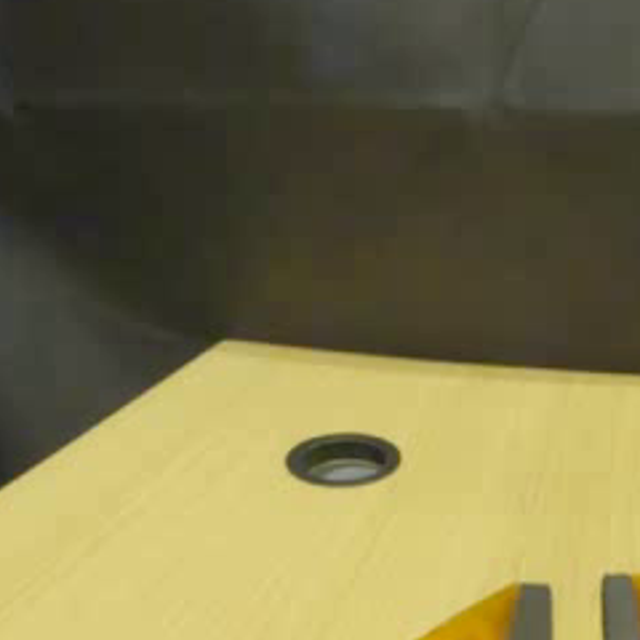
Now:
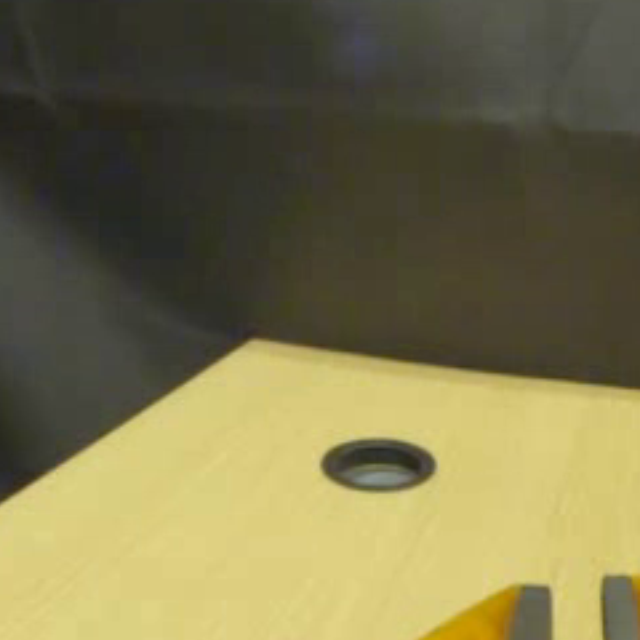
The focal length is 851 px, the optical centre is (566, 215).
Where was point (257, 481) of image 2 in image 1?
[221, 480]
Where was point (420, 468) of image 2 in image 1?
[385, 461]
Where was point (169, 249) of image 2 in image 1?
[134, 254]
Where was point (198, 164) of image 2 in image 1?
[158, 165]
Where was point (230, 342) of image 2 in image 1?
[200, 344]
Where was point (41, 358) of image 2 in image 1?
[16, 369]
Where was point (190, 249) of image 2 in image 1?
[156, 251]
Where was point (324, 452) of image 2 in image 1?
[288, 448]
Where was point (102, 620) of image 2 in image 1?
[63, 621]
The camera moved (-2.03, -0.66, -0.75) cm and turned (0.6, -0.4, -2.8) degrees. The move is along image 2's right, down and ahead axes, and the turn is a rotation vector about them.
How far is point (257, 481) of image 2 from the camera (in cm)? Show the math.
In image 1: (221, 480)
Lens distortion: too large to triangulate
Estimated depth ≈ 37.9 cm
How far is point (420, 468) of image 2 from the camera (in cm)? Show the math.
In image 1: (385, 461)
Lens distortion: too large to triangulate
Estimated depth ≈ 41.9 cm
